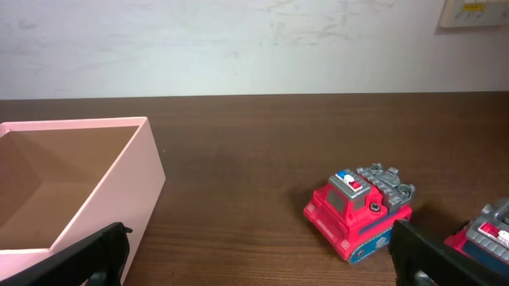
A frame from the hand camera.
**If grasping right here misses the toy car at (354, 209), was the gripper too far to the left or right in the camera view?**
left

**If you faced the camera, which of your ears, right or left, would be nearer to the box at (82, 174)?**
right

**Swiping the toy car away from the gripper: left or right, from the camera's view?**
right

